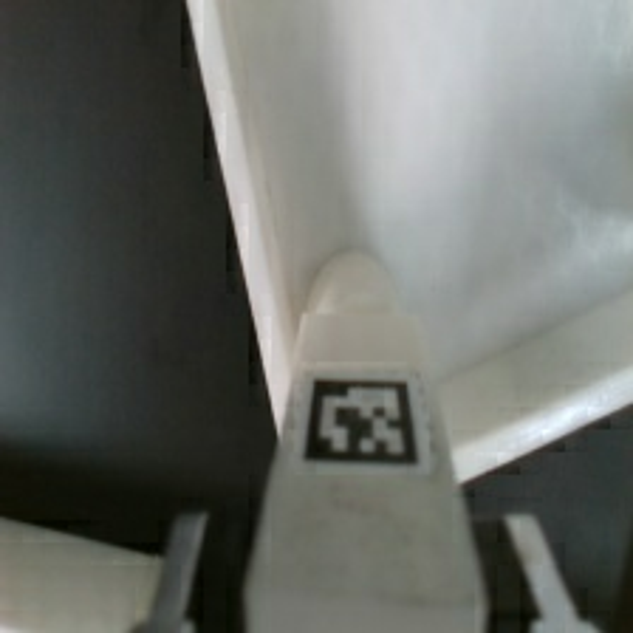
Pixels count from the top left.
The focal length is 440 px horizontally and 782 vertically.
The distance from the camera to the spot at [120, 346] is 156 millimeters.
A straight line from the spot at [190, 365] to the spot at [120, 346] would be 24 millimeters long.
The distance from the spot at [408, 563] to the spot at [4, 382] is 158 millimeters.
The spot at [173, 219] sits 147 millimeters from the camera.
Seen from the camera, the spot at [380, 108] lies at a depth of 140 millimeters.
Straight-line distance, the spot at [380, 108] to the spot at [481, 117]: 32 millimeters.
